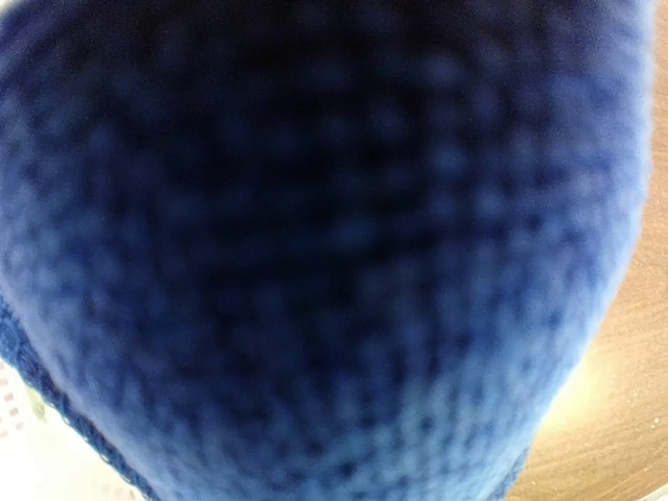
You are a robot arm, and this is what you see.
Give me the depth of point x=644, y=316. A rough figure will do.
The depth of point x=644, y=316 is 8 inches.

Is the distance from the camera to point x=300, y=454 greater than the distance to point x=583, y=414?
No

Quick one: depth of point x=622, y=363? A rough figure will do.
The distance between the lens and point x=622, y=363 is 9 inches.

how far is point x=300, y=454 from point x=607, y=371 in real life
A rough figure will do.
Point x=300, y=454 lies at a distance from point x=607, y=371 of about 11 inches.

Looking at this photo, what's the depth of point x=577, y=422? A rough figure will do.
Looking through the camera, point x=577, y=422 is about 9 inches away.

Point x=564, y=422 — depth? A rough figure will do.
In camera coordinates, point x=564, y=422 has a depth of 9 inches.

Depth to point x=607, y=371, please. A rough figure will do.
The z-distance from the camera to point x=607, y=371 is 8 inches.

